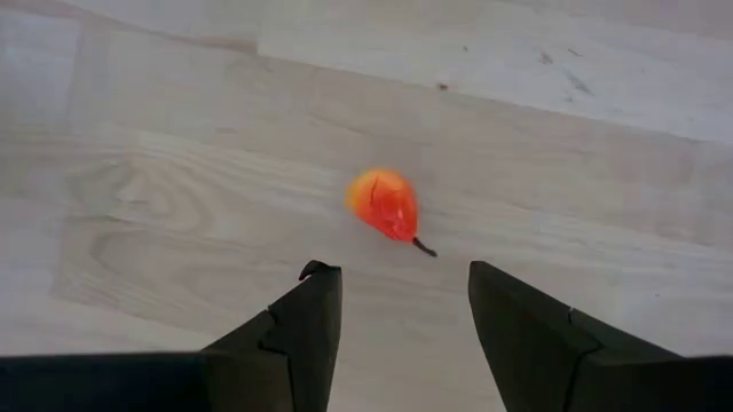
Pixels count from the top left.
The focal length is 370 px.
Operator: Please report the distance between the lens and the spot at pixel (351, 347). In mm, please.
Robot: 189mm
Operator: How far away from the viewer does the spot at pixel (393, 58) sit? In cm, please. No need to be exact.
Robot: 18cm
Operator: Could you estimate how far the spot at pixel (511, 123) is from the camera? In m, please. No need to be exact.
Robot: 0.18m
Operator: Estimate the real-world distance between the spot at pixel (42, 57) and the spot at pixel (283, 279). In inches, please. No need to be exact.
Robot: 7in
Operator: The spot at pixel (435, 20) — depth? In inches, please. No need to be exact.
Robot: 7in
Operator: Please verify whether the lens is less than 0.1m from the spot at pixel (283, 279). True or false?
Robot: false
